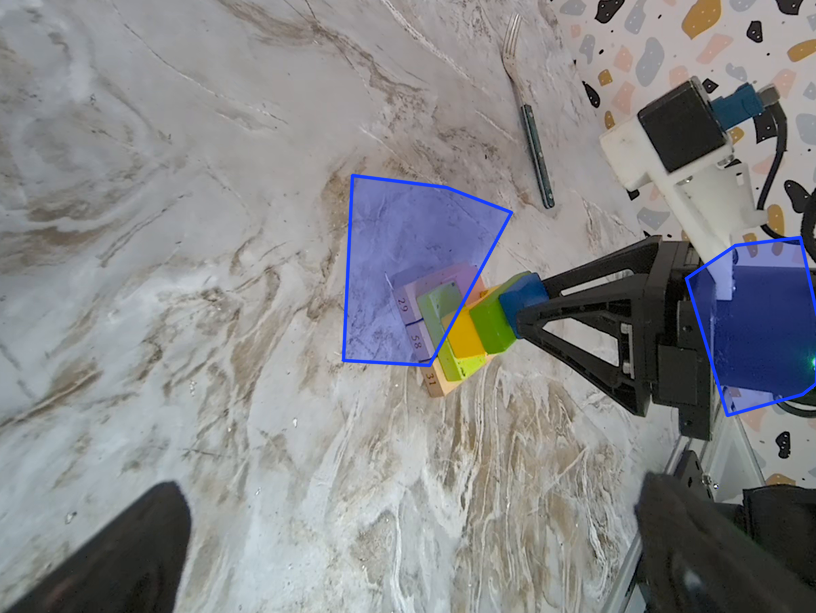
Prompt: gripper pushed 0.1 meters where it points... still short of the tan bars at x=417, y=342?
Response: yep

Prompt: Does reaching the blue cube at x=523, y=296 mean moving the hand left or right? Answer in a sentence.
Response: Relative to the end effector, the blue cube at x=523, y=296 falls on the right.

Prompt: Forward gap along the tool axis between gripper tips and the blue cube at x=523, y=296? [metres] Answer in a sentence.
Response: The remaining forward travel before the fingers are even with the blue cube at x=523, y=296 is 0.179 meters.

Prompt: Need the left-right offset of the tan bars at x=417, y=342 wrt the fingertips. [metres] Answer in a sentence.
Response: With respect to the gripper tips, the lateral displacement of the tan bars at x=417, y=342 is 0.004 meters right.

